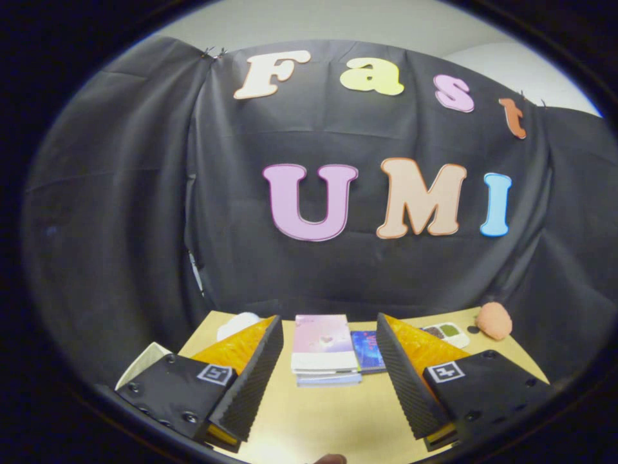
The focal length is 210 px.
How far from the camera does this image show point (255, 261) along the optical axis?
2.633 ft

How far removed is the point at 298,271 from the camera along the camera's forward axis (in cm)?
78.8

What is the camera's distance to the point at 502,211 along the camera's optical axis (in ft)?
1.963

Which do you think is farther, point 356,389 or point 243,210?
point 243,210

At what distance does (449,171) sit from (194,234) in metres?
1.019

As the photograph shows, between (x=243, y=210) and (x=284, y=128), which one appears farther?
(x=243, y=210)

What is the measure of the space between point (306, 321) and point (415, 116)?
0.858 metres

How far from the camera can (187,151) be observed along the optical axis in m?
0.700

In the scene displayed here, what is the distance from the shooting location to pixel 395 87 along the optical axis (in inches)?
21.60

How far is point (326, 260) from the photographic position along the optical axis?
2.494 ft

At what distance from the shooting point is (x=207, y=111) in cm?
66.7

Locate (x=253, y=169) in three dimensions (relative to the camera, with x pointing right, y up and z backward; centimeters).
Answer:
(-20.3, 25.6, -71.9)

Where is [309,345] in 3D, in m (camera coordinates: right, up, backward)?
(-0.008, -0.317, -0.450)

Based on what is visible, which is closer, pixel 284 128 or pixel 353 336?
pixel 353 336

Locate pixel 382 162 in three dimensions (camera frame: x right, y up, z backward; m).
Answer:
(0.236, 0.268, -0.640)

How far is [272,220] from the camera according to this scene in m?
0.756

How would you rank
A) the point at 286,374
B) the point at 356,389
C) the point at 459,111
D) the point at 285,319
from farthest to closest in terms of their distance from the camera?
the point at 285,319
the point at 459,111
the point at 286,374
the point at 356,389

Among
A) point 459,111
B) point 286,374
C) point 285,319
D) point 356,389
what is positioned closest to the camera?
point 356,389

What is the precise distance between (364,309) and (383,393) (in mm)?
463

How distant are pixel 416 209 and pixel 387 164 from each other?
0.682ft

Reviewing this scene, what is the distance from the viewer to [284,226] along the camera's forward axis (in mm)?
755

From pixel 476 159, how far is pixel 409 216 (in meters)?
0.398

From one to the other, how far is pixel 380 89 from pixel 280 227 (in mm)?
696
